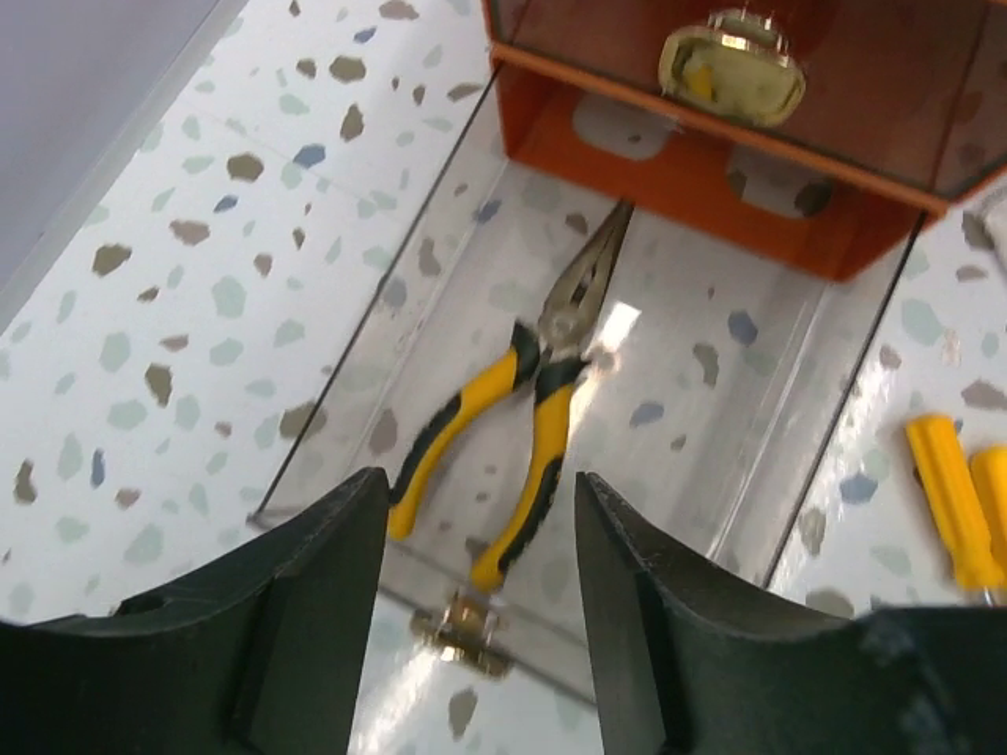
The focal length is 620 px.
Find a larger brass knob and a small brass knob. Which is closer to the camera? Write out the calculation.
Larger brass knob: at (732, 66), depth ~ 17.0 cm
Small brass knob: at (460, 625), depth ~ 23.5 cm
Compare the depths: 17.0 < 23.5
Closer to the camera: larger brass knob
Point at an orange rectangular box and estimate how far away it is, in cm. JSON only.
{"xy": [693, 175], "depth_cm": 28.0}
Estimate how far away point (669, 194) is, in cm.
27.9
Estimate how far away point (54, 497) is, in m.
0.27
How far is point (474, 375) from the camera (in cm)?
27.1
